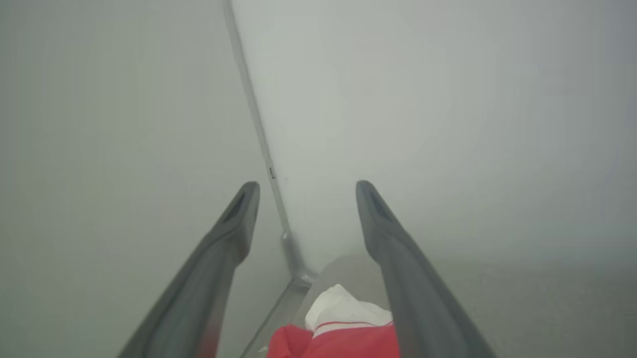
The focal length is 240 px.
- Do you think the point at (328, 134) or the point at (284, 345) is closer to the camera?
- The point at (284, 345)
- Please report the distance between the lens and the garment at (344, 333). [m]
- 0.253 metres
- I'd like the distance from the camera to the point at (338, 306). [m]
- 0.306 metres
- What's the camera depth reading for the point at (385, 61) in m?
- 0.513 metres
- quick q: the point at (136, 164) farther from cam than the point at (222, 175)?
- Nope
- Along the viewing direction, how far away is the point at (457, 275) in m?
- 0.383 metres
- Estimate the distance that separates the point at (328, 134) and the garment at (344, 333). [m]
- 0.472 metres
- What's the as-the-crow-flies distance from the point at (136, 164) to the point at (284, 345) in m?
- 0.394 metres
